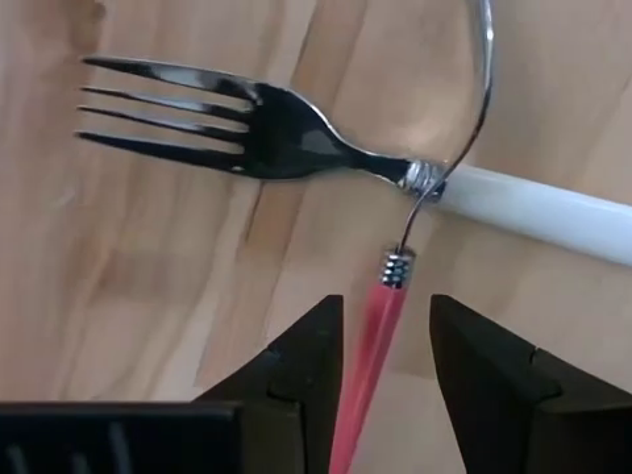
Would a gripper entering from the left border of the photo reach the white-handled fork seen at 548,217 sooner than one entering from the right border?

no

To touch the red-handled fork seen at 379,331 and then the white-handled fork seen at 548,217, should the gripper travel to the right or left?

right

